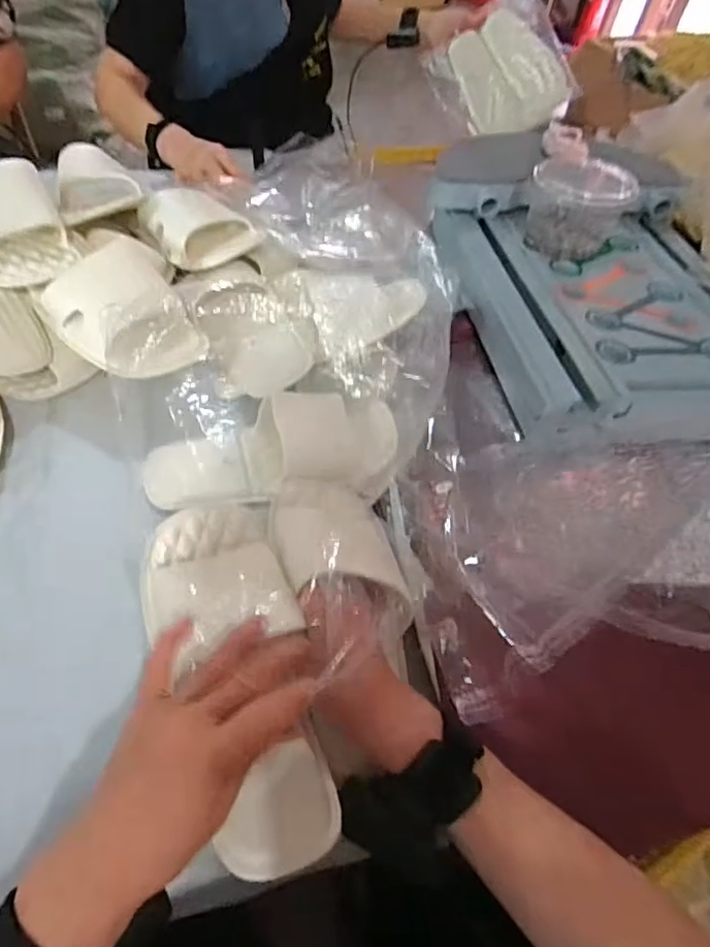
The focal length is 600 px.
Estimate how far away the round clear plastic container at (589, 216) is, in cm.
72.0
